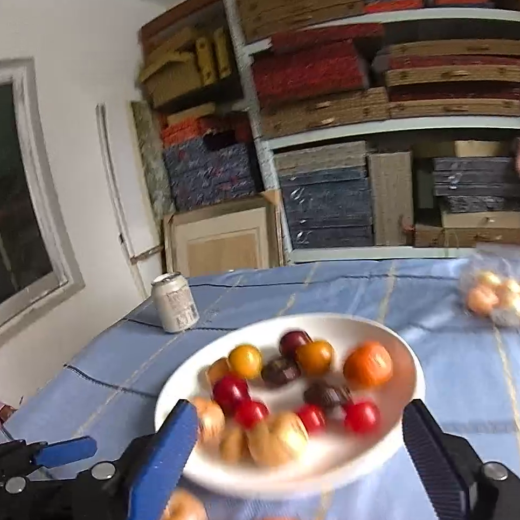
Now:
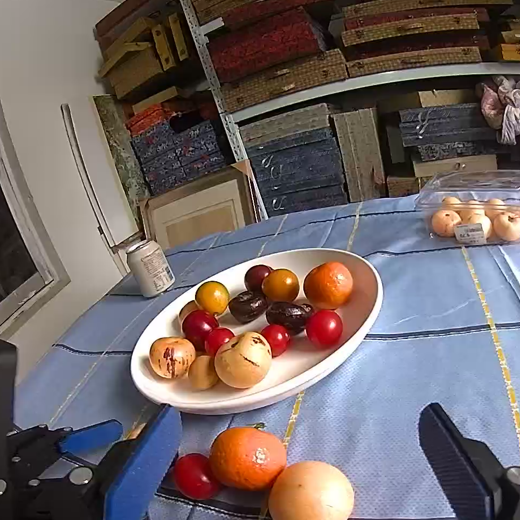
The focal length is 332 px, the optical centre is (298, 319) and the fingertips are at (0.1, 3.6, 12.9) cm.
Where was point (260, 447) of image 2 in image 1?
out of view
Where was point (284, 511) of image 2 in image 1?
out of view
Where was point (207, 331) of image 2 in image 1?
[239, 400]
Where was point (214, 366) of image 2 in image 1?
[248, 445]
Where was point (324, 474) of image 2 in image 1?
out of view
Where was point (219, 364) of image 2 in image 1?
[253, 444]
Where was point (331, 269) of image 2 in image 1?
[372, 351]
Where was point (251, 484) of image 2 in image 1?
out of view
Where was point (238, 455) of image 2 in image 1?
out of view
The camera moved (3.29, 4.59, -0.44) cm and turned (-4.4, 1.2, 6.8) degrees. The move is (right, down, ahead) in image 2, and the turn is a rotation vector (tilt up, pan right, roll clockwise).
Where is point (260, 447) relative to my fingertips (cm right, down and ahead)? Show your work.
Match in image 1: out of view, so can't triangulate
Depth by eye ≈ 17.8 cm
Right of the camera ≈ -2.2 cm
Down from the camera ≈ 7.3 cm
From the fingertips = (right, down, depth) - fingertips = (-2.2, 7.3, 17.8) - (0.1, 3.6, 12.9) = (-2.3, 3.7, 4.9) cm
Would the fingertips close on that exact spot? no
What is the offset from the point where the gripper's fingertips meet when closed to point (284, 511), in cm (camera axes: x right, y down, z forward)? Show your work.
Match in image 1: out of view, so can't triangulate
Depth by eye ≈ 15.4 cm
Right of the camera ≈ -0.8 cm
Down from the camera ≈ 10.1 cm
From the fingertips = (right, down, depth) - fingertips = (-0.8, 10.1, 15.4) - (0.1, 3.6, 12.9) = (-0.9, 6.5, 2.5) cm
Would the fingertips close on that exact spot? no
